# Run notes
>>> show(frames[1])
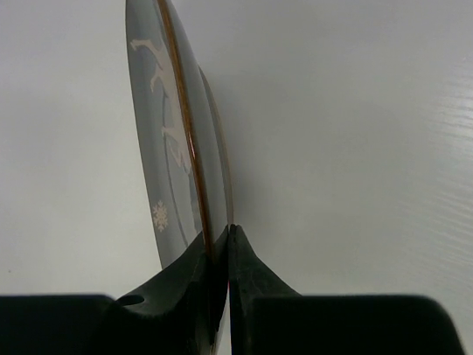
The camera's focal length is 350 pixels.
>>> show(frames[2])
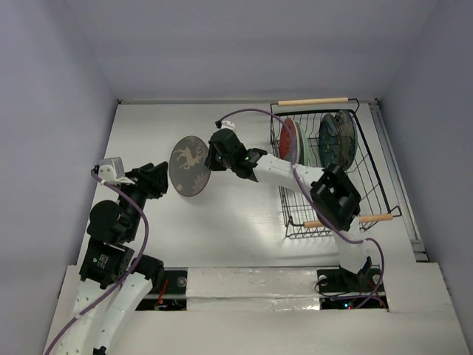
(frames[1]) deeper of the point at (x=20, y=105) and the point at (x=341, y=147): The point at (x=20, y=105)
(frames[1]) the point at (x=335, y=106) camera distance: 0.22 m
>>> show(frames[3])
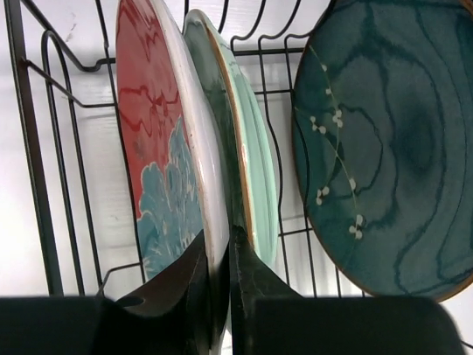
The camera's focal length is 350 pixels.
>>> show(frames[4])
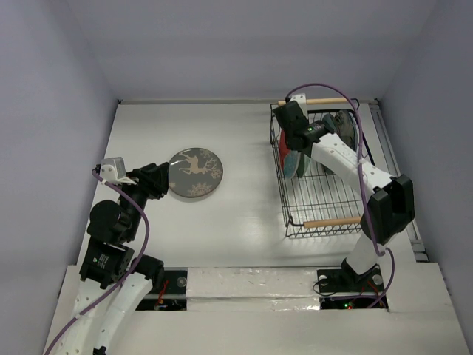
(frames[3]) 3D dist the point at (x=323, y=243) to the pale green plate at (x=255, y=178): 0.20 m
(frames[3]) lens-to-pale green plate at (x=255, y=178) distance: 0.13 m
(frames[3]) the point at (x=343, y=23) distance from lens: 0.24 m
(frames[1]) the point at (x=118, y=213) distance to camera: 0.30 m
